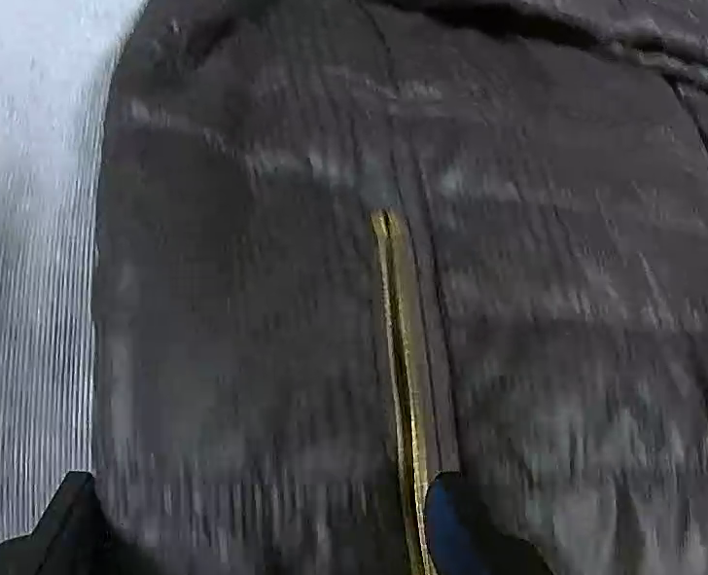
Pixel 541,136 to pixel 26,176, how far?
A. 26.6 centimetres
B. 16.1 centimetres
B
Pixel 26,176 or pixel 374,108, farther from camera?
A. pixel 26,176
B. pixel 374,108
B
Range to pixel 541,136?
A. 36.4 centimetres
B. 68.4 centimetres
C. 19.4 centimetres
C
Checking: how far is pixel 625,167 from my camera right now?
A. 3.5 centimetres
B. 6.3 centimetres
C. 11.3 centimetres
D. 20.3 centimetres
D
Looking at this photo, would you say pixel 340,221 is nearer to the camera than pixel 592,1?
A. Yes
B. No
A
